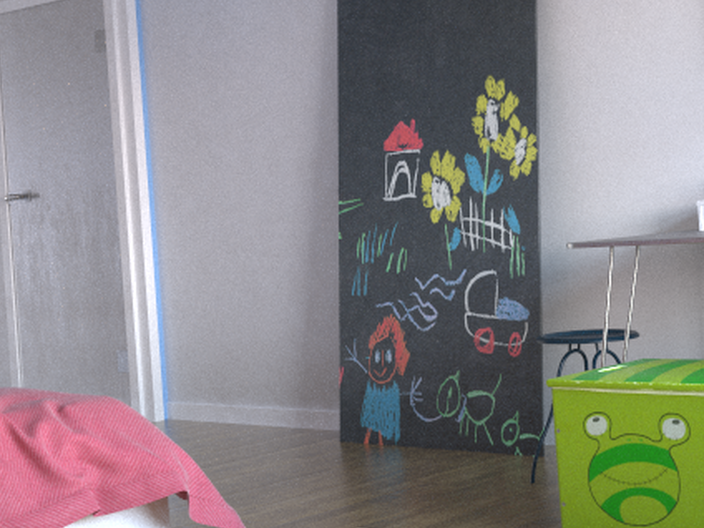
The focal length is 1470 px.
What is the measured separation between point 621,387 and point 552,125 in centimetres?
179

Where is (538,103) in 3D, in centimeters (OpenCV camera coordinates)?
(67, -58, 533)

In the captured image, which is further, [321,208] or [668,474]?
[321,208]

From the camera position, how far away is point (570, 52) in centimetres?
523

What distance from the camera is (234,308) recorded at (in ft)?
21.3

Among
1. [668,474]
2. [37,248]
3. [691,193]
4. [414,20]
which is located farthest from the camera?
[37,248]

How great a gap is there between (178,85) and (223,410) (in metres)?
1.48

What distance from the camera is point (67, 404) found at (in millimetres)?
3897

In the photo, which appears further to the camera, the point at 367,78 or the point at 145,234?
the point at 145,234

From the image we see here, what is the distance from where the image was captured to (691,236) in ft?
13.7

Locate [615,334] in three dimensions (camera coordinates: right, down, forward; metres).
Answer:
(0.84, 0.22, 4.75)

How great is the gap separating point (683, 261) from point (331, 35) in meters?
1.81

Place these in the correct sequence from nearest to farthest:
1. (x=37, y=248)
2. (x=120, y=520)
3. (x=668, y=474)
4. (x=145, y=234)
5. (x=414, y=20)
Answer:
(x=668, y=474) → (x=120, y=520) → (x=414, y=20) → (x=145, y=234) → (x=37, y=248)

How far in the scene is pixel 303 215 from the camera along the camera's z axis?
617 cm

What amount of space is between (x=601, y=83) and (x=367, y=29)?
1050 mm

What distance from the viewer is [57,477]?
3.67m

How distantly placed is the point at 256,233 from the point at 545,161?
60.3 inches

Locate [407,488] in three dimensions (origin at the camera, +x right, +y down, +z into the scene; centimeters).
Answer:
(17, 71, 472)

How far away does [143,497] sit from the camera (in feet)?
12.4

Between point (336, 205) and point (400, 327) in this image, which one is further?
point (336, 205)

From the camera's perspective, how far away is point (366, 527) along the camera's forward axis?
13.7 ft

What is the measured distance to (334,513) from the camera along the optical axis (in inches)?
173

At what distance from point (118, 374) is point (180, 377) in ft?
1.06
